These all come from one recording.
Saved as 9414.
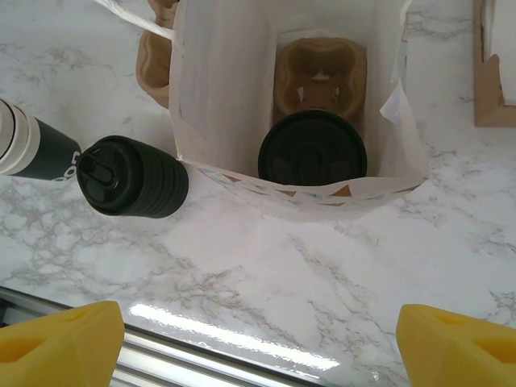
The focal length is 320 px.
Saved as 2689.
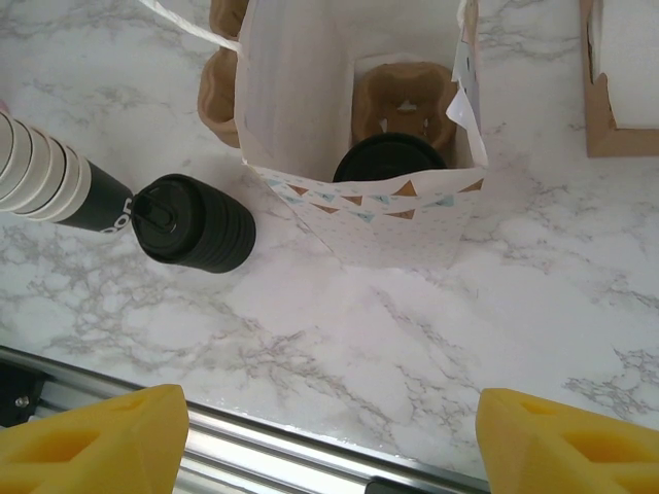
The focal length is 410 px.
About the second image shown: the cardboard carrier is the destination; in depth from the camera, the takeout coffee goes farther
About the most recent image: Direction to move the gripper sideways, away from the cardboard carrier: left.
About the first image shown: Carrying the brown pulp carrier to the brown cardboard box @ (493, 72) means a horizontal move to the right in the frame.
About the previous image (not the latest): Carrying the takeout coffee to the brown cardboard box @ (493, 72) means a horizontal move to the right in the frame.
